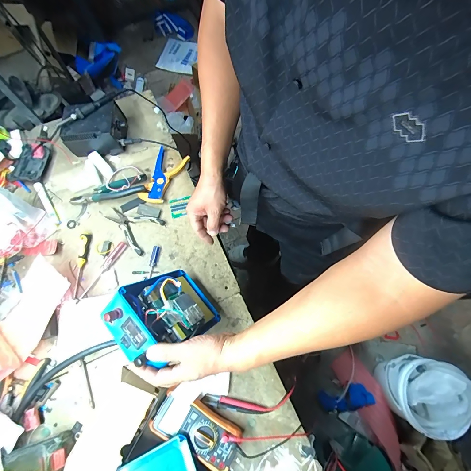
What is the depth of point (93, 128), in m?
0.683
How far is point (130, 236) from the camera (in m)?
0.671
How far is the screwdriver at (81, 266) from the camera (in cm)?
64.5
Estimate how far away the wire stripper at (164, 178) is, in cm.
71.5
